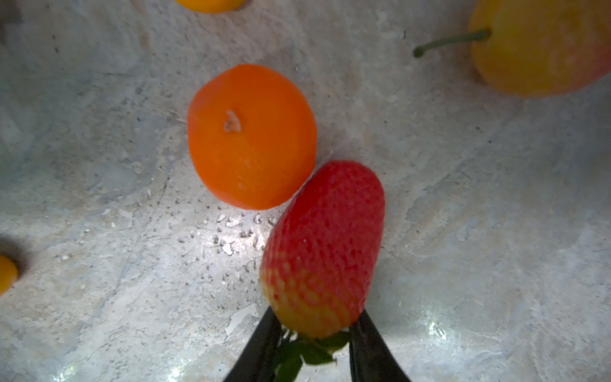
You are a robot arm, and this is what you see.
**Find the distance between the tangerine near (251,137) and the camera. In mm, please. Roughly is fine.**
64

**Range to the spot at (414,230), in mm? Roughly is fine.**
97

**Estimate how far from the lens the spot at (454,114) is. In mm, please. Roughly is fine.**
87

**Looking at this photo, what's the depth of the spot at (120,296), in mm? Roughly is fine.**
108

**If I'm looking through this camera, how far away is the spot at (284,194), in mm? Roughly is fine.**
75

